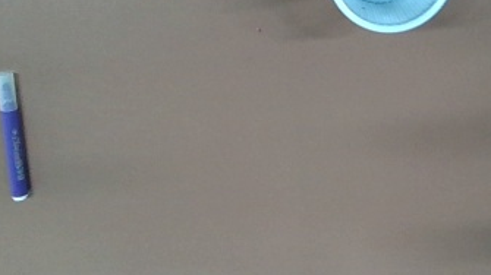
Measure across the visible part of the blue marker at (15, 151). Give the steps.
Real size ≈ 12.8 cm
Edge pixels: (5, 72), (21, 199)
Size in pixels = √((21 - 5)² + (199 - 72)²) = 128 px
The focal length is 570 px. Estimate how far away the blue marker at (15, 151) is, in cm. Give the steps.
Depth = focal length × real size / size in pixels = 570 × 12.8 / 128 = 57.0 cm
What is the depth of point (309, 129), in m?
0.54
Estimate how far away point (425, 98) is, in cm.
52.7
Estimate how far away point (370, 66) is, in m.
0.52
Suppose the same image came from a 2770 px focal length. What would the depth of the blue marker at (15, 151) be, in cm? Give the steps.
Depth = focal length × real size / size in pixels = 2770 × 12.8 / 128 = 277.0 cm
